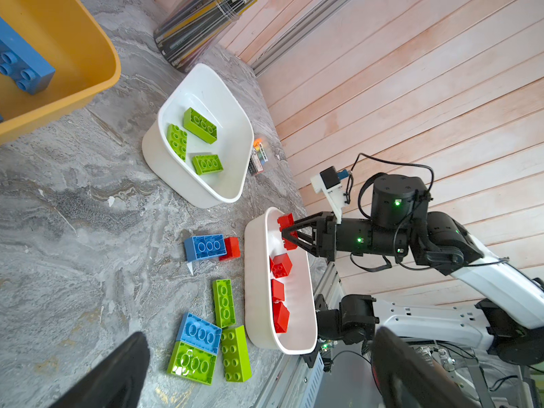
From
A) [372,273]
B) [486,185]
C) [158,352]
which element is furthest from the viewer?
[372,273]

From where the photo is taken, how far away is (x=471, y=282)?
38.8 centimetres

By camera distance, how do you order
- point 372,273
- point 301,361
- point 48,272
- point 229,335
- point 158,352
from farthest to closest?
point 372,273
point 301,361
point 229,335
point 158,352
point 48,272

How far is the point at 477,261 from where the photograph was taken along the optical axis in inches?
14.64

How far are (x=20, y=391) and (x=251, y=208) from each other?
0.407 m

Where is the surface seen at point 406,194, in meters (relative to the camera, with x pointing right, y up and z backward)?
(0.188, 0.012, -0.333)

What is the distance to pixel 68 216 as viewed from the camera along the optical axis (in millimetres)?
223

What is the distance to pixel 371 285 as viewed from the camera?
2.725ft

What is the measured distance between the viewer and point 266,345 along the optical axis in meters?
0.357

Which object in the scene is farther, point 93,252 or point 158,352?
point 158,352

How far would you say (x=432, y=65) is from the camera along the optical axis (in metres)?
0.677

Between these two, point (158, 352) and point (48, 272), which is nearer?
point (48, 272)

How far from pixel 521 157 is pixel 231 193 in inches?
29.96

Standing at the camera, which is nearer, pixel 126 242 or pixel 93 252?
pixel 93 252

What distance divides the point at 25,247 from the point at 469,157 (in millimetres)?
921

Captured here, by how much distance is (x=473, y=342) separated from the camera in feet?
1.479

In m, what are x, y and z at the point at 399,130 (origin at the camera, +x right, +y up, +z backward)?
(0.388, 0.208, -0.730)

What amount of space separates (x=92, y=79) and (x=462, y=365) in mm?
1068

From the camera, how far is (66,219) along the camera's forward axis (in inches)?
8.68

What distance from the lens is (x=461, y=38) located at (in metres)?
0.646

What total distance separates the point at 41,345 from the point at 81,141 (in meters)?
0.199

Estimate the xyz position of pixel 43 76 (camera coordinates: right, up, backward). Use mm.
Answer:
(-224, 117, -214)

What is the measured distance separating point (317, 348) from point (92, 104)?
0.618 metres
